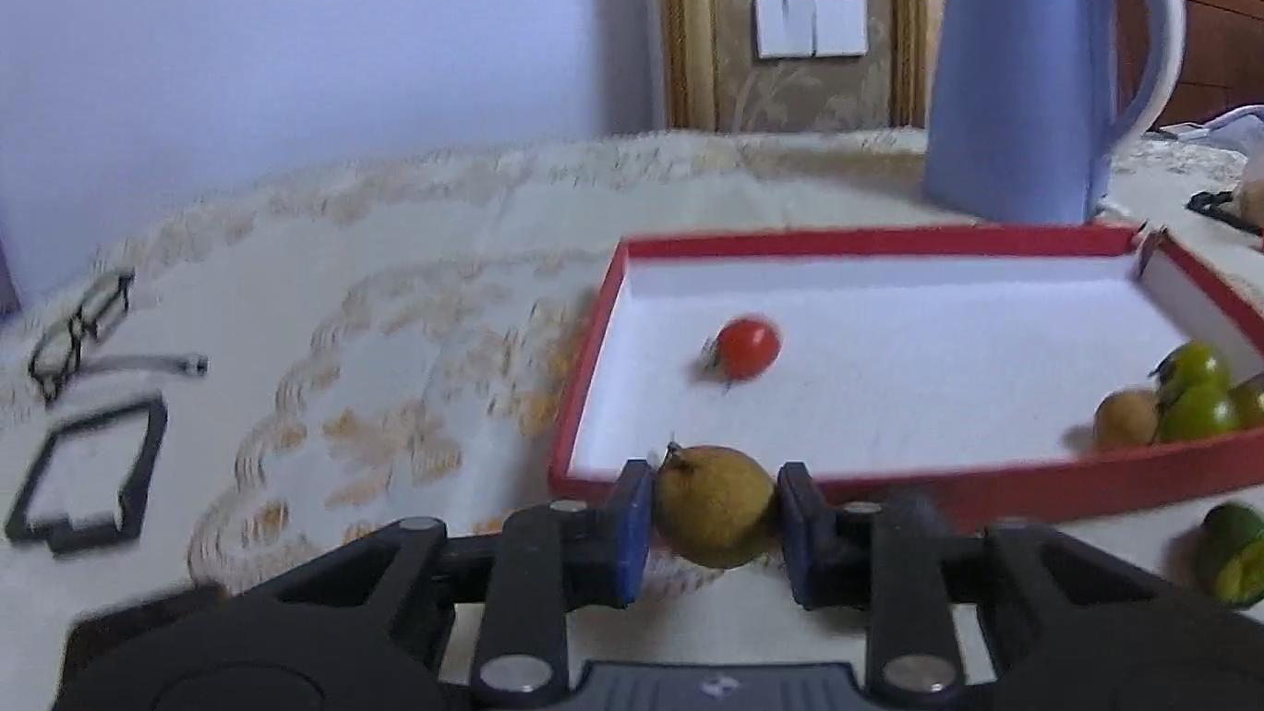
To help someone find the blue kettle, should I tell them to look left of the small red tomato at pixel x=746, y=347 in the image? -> No.
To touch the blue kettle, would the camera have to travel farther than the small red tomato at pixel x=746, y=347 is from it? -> Yes.
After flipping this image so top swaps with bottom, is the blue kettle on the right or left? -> Right.
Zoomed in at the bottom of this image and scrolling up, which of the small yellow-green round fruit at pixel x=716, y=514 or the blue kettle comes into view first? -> The small yellow-green round fruit.
